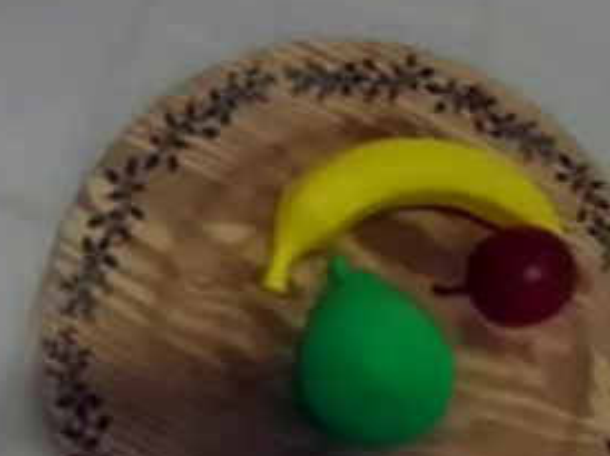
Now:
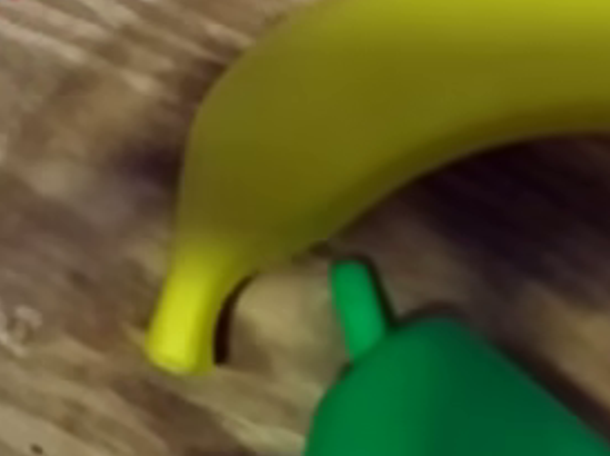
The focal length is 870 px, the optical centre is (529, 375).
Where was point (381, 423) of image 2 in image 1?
[361, 291]
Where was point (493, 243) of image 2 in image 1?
[381, 250]
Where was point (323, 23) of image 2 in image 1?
[327, 167]
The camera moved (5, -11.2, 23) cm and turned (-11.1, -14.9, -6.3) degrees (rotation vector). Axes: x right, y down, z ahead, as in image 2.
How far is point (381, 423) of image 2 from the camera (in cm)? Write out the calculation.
In image 1: (361, 291)
Lens distortion: small
Without the rotation = (361, 291) rotated by (11.1, 14.9, 6.3) degrees = (608, 111)
Disparity in y = 111 - 423 = -312 px
Pixels from centre = 111 - 375 = -264 px
Depth = (focal length × move down - pixels from centre × move ahead) / disparity = (870 × (-11.2) - (-264) × 23) / (-312) = (-9744 - (-6072)) / (-312) = -3672 / (-312) = 11.8 cm
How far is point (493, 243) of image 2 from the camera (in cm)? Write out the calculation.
In image 1: (381, 250)
Lens distortion: small
Without the rotation = (381, 250) rotated by (11.1, 14.9, 6.3) degrees = (632, 68)
Disparity in y = 68 - 243 = -175 px
Pixels from centre = 68 - 375 = -307 px
Depth = (focal length × move down - pixels from centre × move ahead) / disparity = (870 × (-11.2) - (-307) × 23) / (-175) = (-9744 - (-7061)) / (-175) = -2683 / (-175) = 15.3 cm
